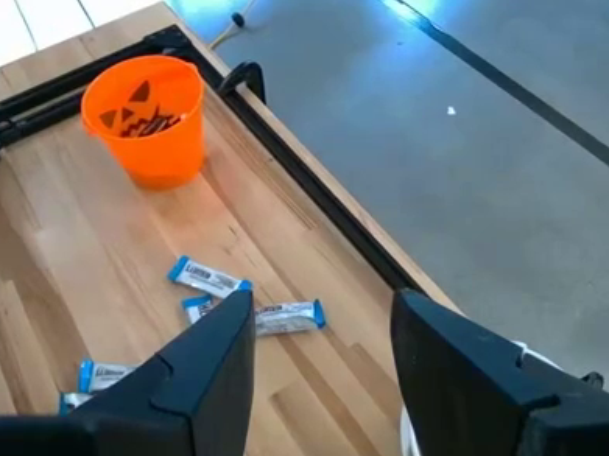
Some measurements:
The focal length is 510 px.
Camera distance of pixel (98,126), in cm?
That's 61.3 centimeters.
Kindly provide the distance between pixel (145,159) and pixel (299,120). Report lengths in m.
That's roughly 1.396 meters.
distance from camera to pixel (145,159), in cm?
It's roughly 59.8 centimeters from the lens.
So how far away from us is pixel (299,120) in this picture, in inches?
Pixel (299,120) sits about 76.5 inches away.
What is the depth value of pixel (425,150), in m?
It's roughly 1.848 meters from the lens.
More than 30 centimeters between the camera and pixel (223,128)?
Yes.
